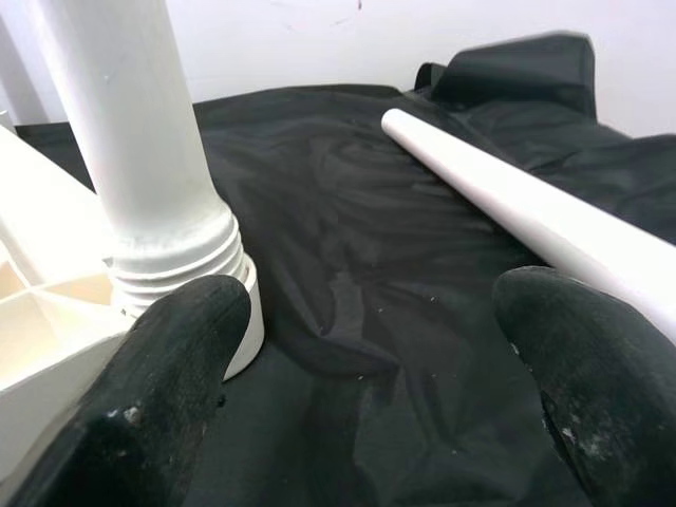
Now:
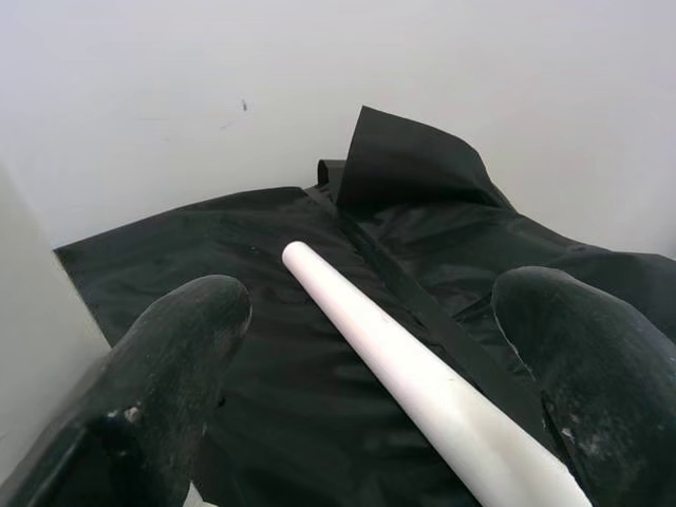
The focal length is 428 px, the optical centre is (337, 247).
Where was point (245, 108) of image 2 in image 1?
[360, 7]
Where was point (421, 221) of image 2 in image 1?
[509, 111]
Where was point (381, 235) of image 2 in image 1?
[470, 120]
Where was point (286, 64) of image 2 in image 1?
out of view
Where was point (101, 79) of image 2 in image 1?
out of view
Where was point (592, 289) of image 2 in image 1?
on the gripper
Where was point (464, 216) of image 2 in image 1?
[549, 109]
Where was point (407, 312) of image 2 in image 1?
hidden
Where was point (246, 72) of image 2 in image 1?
out of view
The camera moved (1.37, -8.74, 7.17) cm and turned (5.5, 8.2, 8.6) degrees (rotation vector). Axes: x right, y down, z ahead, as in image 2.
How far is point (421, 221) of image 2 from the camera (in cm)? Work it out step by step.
In image 1: (509, 111)
Lens distortion: small
With the camera's turn undone = (509, 111) rotated by (-5.5, -8.2, -8.6) degrees = (420, 142)
Shift in y = 142 − 221 = -79 px
Pixels from centre = 142 − 247 = -105 px
Depth = (focal length × move down − pixels from centre × move ahead) / shift = (428 × (-8.74) − (-105) × 7.17) / (-79) = (-3740.72 − (-752.85)) / (-79) = -2987.87 / (-79) = 37.8 cm
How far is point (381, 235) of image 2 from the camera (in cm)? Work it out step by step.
In image 1: (470, 120)
Lens distortion: small
With the camera's turn undone = (470, 120) rotated by (-5.5, -8.2, -8.6) degrees = (387, 154)
Shift in y = 154 − 235 = -81 px
Pixels from centre = 154 − 247 = -93 px
Depth = (focal length × move down − pixels from centre × move ahead) / shift = (428 × (-8.74) − (-93) × 7.17) / (-81) = (-3740.72 − (-666.81)) / (-81) = -3073.91 / (-81) = 37.9 cm
